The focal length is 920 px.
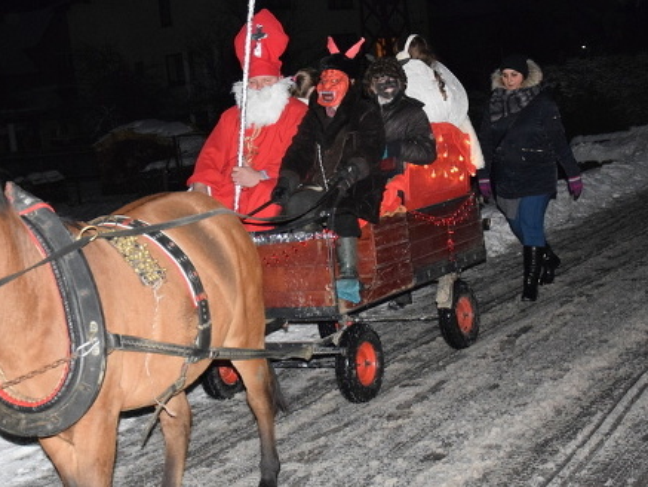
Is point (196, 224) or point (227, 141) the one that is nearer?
point (196, 224)

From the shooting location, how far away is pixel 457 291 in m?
7.18

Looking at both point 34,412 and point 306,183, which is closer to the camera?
point 34,412

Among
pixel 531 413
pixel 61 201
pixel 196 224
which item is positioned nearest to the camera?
pixel 196 224

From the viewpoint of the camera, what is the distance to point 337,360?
5913 millimetres

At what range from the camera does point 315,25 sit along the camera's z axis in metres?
40.5

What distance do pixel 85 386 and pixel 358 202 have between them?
2999mm

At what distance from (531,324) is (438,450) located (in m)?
2.65

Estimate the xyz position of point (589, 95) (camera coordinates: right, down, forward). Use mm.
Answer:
(6693, -3743, 23567)

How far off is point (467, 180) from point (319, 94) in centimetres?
167

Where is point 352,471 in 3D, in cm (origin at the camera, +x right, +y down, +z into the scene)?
(15, 122, 502)

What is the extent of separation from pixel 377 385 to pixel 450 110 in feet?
8.61

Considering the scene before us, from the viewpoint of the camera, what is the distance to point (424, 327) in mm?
7968

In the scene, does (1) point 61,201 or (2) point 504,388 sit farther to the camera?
(1) point 61,201

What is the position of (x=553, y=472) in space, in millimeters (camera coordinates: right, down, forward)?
(1156, 1154, 4772)

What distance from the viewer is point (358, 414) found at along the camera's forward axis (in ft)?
19.4

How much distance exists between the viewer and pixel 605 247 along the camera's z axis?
10.3 metres

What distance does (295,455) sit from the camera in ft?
17.5

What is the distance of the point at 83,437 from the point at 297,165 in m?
3.08

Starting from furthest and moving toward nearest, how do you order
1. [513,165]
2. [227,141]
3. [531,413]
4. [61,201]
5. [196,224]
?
[61,201] → [513,165] → [227,141] → [531,413] → [196,224]

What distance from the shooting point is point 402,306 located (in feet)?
26.2

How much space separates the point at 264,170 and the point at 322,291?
1.09 metres

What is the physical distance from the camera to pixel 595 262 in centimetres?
960
